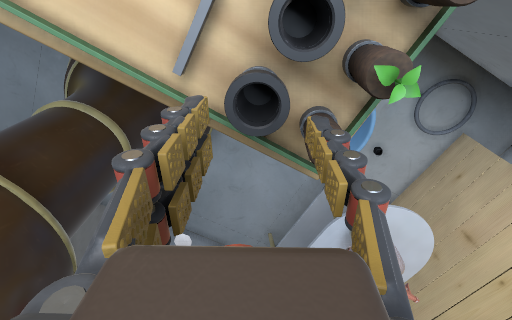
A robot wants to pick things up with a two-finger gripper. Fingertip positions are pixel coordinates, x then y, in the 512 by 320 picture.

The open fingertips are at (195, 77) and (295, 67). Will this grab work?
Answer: No

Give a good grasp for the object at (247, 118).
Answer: [[216, 90], [300, 98]]

